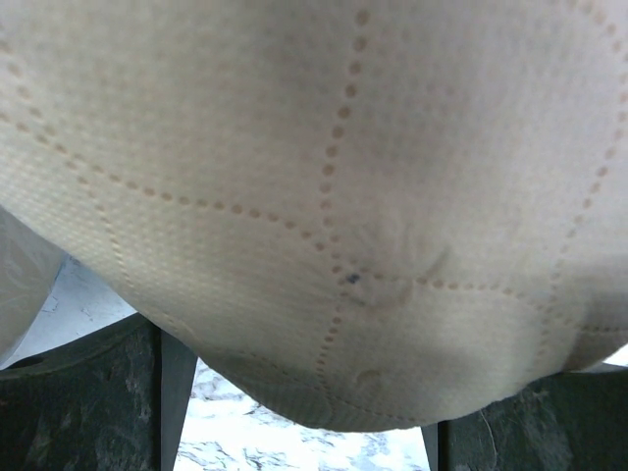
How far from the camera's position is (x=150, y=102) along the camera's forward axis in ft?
0.11

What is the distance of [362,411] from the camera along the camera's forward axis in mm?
63

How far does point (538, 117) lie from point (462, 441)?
0.07 metres

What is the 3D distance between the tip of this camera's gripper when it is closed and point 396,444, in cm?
12.8

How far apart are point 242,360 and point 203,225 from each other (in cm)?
3.0

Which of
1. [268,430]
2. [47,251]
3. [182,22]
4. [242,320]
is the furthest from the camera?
[268,430]

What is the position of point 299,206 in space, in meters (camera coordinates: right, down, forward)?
(-0.002, -0.003, 0.038)

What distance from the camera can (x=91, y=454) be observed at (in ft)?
0.23

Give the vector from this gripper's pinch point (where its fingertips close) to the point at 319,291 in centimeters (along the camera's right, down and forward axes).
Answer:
(0.7, -1.2, -10.4)

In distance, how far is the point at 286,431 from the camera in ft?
0.65

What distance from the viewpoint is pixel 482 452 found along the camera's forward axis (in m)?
0.07

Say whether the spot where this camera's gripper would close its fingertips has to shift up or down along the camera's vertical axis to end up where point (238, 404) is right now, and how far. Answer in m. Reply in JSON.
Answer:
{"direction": "down", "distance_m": 0.062}

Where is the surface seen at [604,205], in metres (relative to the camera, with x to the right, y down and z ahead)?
(0.031, -0.003, 0.040)

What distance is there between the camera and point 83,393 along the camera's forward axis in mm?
66

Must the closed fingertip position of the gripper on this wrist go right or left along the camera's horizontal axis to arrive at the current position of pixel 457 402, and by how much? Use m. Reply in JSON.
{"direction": "right", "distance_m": 0.029}

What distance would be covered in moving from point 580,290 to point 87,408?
0.256 feet

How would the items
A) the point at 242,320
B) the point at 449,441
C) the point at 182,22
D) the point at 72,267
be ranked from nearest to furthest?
1. the point at 182,22
2. the point at 242,320
3. the point at 449,441
4. the point at 72,267

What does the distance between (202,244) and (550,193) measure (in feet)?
0.12

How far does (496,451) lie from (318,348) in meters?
0.04

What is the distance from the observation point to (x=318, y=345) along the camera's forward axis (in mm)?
52

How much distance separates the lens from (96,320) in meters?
0.15

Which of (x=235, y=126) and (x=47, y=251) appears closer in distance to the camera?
(x=235, y=126)

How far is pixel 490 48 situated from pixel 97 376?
3.07 inches

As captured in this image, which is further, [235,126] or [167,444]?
[167,444]

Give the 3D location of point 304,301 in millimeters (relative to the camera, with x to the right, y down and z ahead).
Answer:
(-1, 8, 47)

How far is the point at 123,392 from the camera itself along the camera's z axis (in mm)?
79
